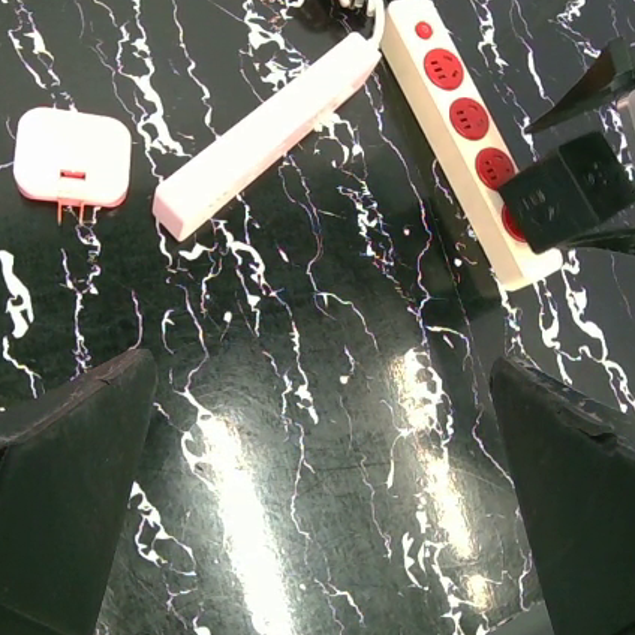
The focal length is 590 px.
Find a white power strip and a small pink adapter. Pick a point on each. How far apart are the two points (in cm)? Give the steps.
White power strip: at (421, 53), depth: about 45.9 cm
Small pink adapter: at (71, 160), depth: about 35.2 cm
Gap in the image plane: about 25.4 cm
Depth gap = 45.9 - 35.2 = 10.7 cm
Straight-line distance = sqrt(gap in the image plane^2 + depth gap^2) = sqrt(25.4^2 + 10.7^2) = 27.6 cm
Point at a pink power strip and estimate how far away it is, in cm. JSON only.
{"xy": [187, 198], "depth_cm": 34.8}
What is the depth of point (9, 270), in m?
0.341
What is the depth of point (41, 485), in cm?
9.2
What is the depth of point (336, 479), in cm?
38.6
